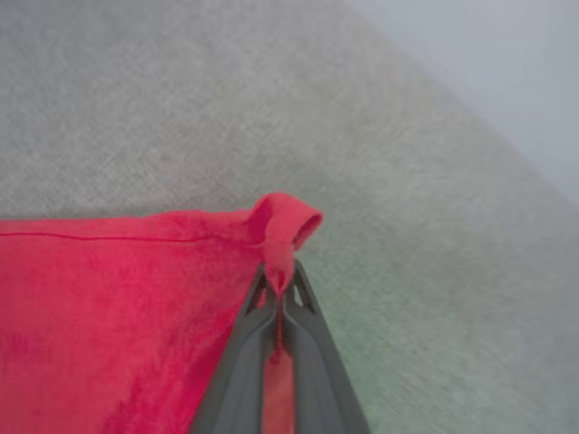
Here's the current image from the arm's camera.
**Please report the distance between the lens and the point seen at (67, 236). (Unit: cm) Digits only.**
13.2

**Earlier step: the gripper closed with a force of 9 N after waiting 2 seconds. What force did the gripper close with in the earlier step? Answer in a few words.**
9 N

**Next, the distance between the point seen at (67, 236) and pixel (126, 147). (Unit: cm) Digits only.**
5.2

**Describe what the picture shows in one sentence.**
Dark gripper jaws are at the corner of a red cloth on a grey speckled surface, with the fabric bunched up between them.

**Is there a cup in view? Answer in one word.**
No

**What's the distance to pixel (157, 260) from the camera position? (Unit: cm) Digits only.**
13.9

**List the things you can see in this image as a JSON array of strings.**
["red cloth", "dark gripper jaws", "grey speckled surface", "pale area in the top right corner"]

